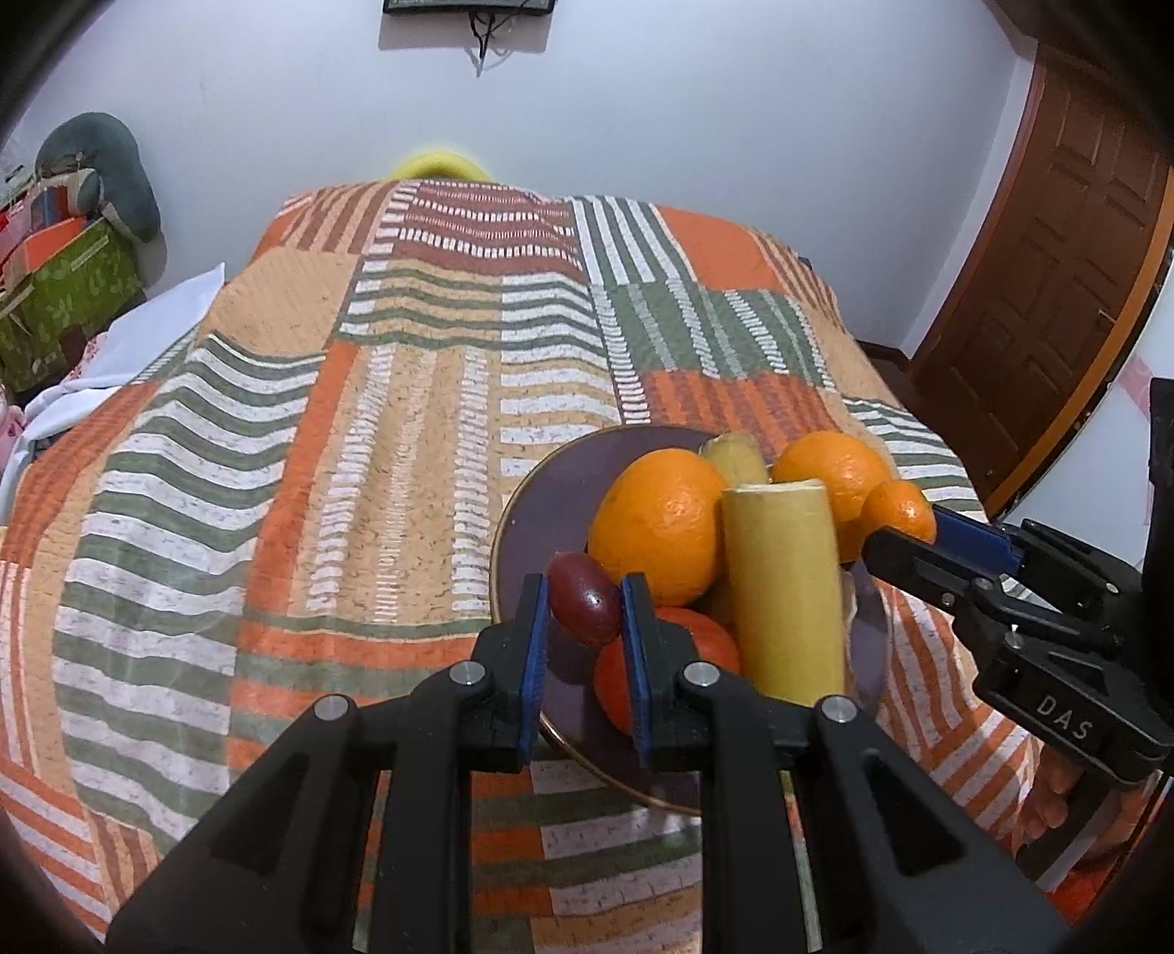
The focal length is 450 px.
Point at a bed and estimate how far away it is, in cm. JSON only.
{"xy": [331, 412], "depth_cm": 21.2}
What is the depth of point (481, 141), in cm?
89.3
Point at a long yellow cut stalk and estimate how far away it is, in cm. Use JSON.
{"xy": [786, 588], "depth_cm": 12.0}
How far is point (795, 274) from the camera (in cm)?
45.4
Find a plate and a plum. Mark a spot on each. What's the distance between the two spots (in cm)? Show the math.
Plate: at (529, 514), depth ≈ 18.6 cm
Plum: at (584, 600), depth ≈ 11.1 cm
Difference in the image plane ≈ 2.8 cm
Depth difference = 18.6 − 11.1 = 7.5 cm
Straight-line distance = √(difference in the image plane² + depth difference²) = √(2.8² + 7.5²) = 8.0 cm
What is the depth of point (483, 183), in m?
0.43
